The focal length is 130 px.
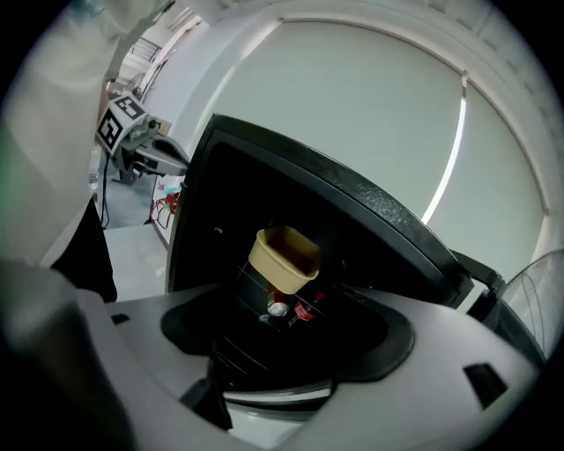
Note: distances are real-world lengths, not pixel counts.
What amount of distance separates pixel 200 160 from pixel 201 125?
1318mm

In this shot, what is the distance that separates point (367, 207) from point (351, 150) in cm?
55.3

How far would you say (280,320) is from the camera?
364mm

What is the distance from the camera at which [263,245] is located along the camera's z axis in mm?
190

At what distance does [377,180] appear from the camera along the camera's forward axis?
0.484 metres

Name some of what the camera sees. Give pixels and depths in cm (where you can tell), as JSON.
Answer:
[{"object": "open black fridge", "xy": [371, 207], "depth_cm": 10.0}, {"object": "tan open-topped container", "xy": [285, 256]}, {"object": "can", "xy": [278, 311], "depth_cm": 34.5}]

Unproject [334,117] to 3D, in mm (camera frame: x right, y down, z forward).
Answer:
(246, -495, 508)

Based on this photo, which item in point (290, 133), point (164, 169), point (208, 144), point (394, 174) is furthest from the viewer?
point (290, 133)

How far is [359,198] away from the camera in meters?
0.102

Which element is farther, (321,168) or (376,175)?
(376,175)

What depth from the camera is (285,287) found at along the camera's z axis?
0.599 feet

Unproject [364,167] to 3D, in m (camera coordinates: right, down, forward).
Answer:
(0.352, -0.235, 0.494)

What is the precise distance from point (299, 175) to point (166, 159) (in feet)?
0.806

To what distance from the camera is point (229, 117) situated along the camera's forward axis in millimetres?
131

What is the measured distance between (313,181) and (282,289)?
0.155m

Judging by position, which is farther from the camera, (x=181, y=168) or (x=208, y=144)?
(x=181, y=168)

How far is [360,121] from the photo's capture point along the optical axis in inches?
18.49

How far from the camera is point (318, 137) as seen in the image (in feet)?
1.791
